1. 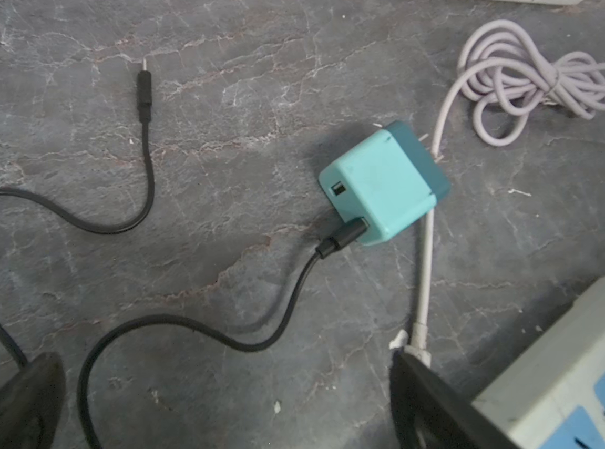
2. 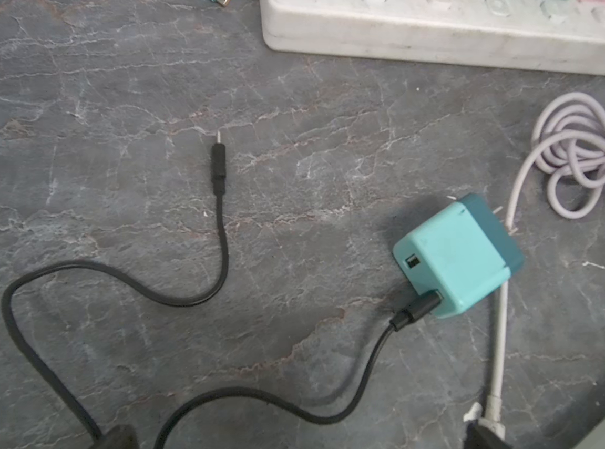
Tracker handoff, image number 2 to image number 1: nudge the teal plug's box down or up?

up

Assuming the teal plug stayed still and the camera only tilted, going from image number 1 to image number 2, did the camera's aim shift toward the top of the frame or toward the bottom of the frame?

toward the top of the frame

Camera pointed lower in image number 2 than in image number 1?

no

